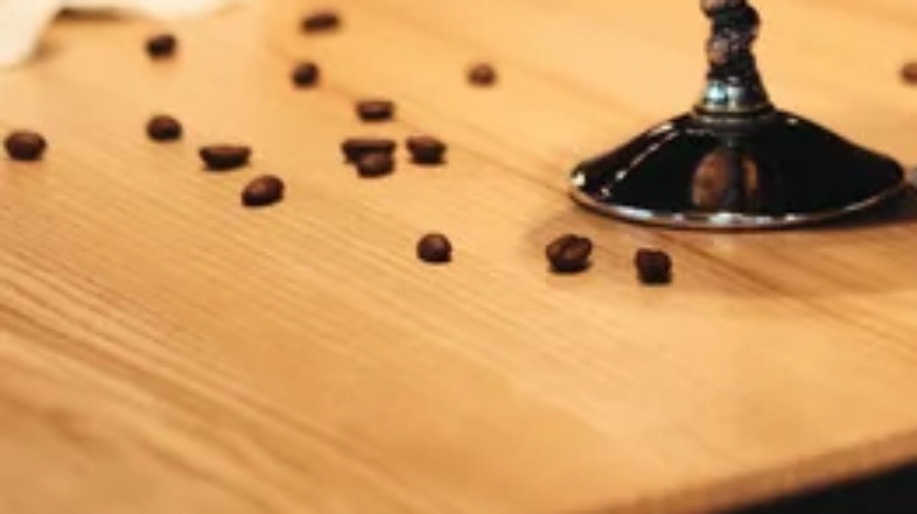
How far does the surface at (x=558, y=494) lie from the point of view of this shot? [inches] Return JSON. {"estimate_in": 37.2}
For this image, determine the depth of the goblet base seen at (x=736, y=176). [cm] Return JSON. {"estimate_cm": 111.4}
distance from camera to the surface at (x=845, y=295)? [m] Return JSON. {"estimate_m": 1.055}
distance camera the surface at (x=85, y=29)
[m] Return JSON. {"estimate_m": 1.286}
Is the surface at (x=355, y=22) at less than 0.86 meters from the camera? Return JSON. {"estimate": false}
